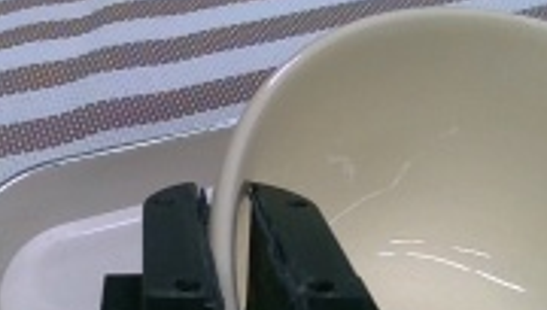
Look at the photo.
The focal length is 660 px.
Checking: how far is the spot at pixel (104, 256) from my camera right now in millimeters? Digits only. 165
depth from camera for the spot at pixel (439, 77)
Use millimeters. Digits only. 134
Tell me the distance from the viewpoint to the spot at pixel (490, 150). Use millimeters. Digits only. 149
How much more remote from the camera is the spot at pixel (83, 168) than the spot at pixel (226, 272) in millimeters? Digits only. 78
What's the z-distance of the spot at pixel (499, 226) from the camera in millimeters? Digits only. 161
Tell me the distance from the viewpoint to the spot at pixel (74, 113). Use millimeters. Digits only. 194
